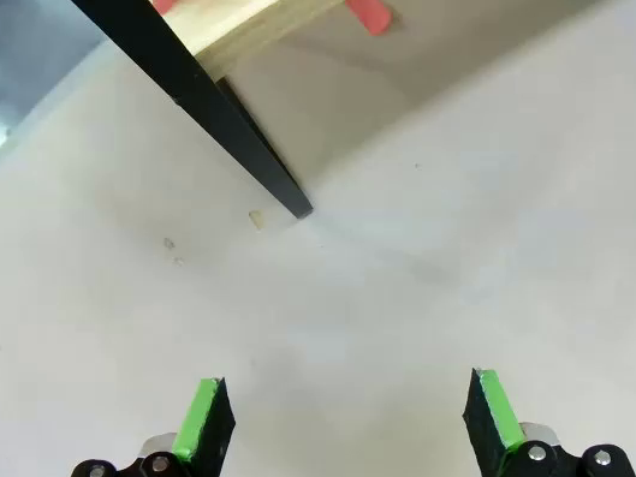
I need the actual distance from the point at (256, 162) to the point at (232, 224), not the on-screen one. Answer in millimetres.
105

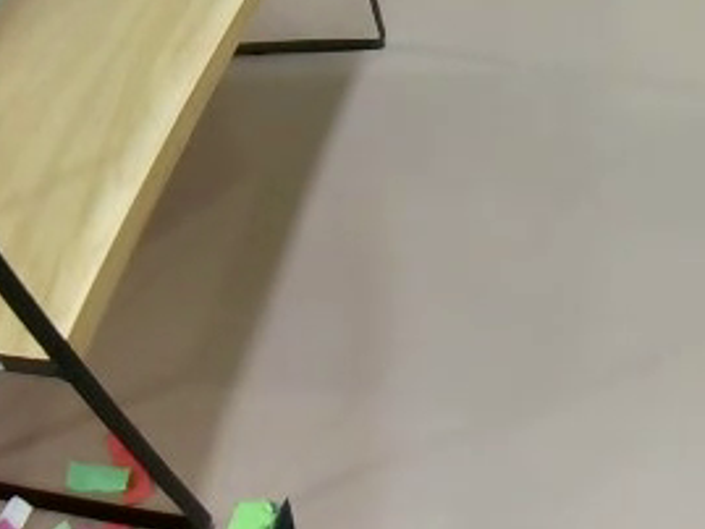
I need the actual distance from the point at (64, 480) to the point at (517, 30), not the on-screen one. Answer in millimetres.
450

